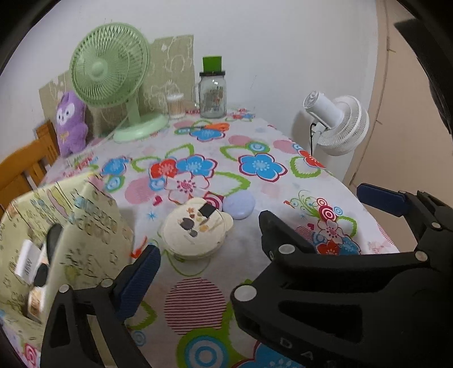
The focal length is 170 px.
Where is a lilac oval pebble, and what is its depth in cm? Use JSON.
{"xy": [239, 205], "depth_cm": 21.2}
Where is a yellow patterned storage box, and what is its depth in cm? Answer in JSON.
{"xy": [93, 226], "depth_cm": 10.3}
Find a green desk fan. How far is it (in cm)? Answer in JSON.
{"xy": [110, 74], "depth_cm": 22.9}
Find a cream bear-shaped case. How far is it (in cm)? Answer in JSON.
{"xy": [195, 232], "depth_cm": 18.4}
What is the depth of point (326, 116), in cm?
53.6
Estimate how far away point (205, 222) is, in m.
0.194
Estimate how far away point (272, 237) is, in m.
0.089
